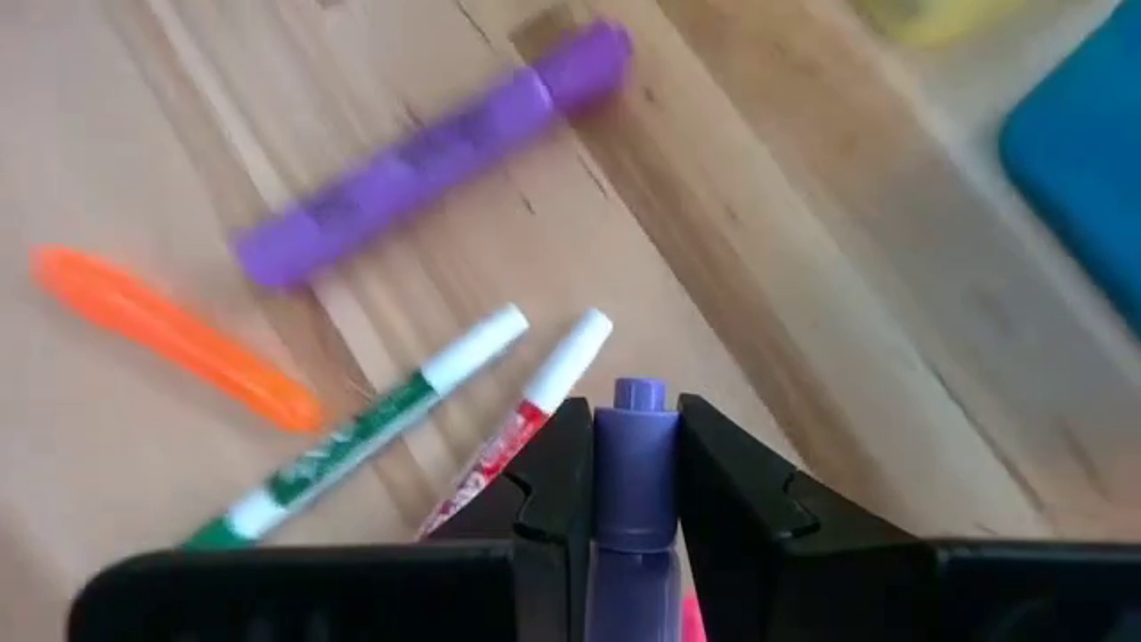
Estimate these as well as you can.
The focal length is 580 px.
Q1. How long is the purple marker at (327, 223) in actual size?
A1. 13cm

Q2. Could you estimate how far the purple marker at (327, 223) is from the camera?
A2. 16cm

